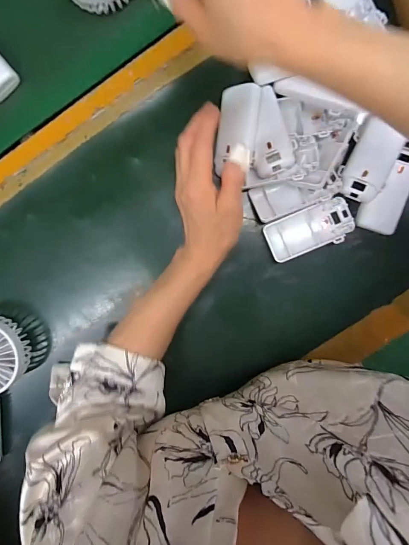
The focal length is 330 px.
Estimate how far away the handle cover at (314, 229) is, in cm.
37.7
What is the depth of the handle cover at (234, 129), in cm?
35.4
